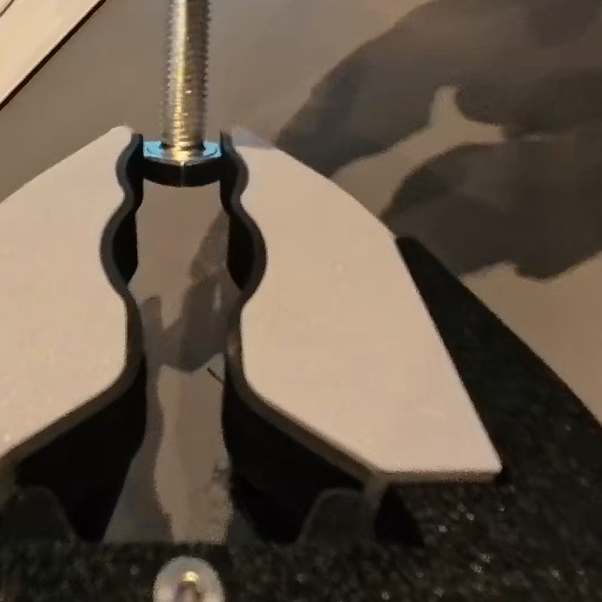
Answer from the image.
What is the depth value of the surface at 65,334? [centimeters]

The depth is 7.6 cm.

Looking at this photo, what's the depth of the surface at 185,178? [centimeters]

Looks like 11.6 cm.

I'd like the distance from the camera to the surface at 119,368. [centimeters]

The camera is 7.3 cm from the surface at 119,368.

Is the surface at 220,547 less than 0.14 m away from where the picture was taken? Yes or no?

yes

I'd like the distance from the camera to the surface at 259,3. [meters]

Its depth is about 0.241 m.

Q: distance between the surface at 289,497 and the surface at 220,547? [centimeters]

Somewhere around 2.2 cm.

